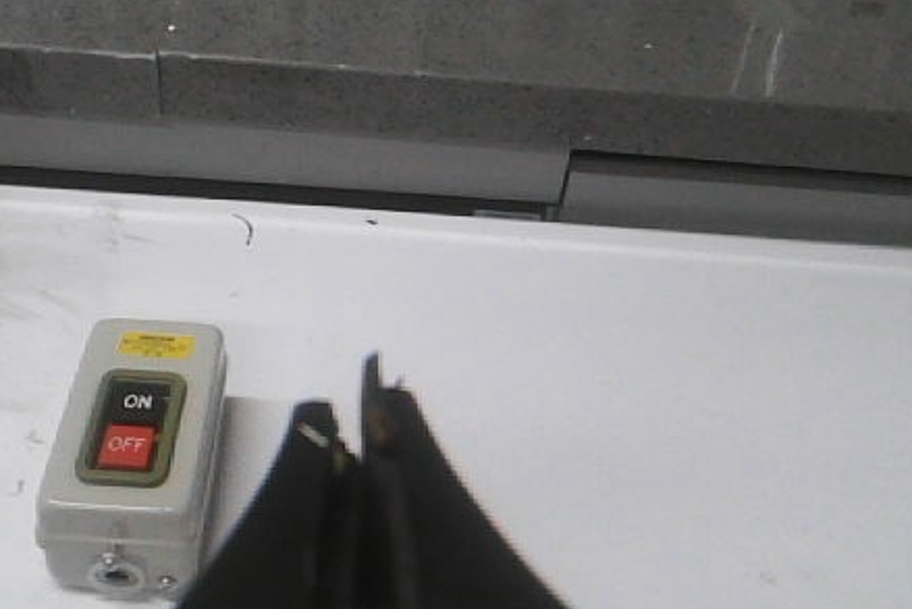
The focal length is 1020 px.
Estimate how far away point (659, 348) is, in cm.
50.6
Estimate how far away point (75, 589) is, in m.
0.386
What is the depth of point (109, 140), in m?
0.567
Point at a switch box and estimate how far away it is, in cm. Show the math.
Location: (125, 489)
Opposite edges: (109, 595), (150, 322)
Apparent size = √((150 - 109)² + (595 - 322)²) = 276 px
Physical size ≈ 10.6 cm
Distance = focal length × physical size / apparent size = 1020 × 10.6 / 276 = 39.2 cm
